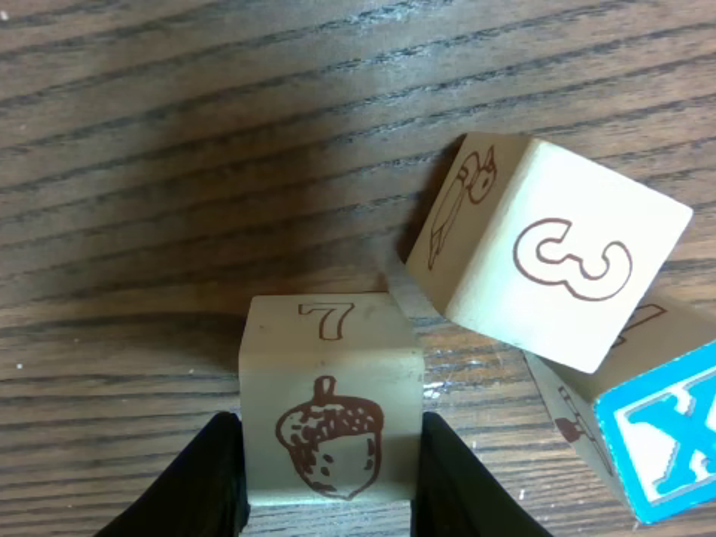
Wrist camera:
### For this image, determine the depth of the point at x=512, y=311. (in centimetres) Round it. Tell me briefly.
From where the picture was taken, the point at x=512, y=311 is about 8 cm away.

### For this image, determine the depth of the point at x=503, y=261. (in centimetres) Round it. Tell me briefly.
From where the picture was taken, the point at x=503, y=261 is about 8 cm away.

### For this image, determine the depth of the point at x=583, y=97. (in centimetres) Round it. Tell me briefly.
From where the picture was taken, the point at x=583, y=97 is about 10 cm away.

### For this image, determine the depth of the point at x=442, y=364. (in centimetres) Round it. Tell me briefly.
From where the picture was taken, the point at x=442, y=364 is about 11 cm away.

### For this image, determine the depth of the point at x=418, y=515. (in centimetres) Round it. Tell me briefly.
From where the picture was taken, the point at x=418, y=515 is about 9 cm away.

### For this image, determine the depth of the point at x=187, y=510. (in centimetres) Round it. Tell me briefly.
From where the picture was taken, the point at x=187, y=510 is about 6 cm away.

